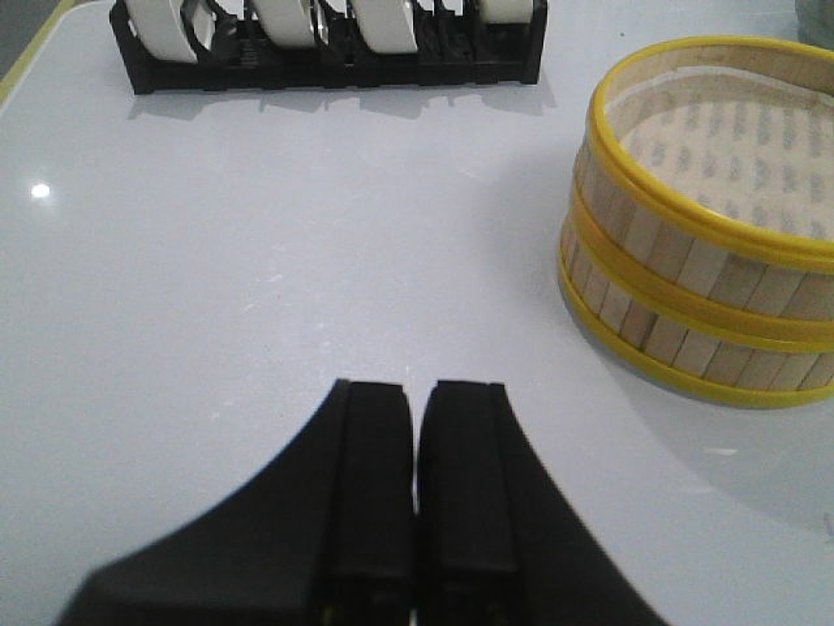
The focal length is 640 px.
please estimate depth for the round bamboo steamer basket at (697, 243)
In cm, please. roughly 33 cm
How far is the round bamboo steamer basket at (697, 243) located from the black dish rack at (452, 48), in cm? roughly 40 cm
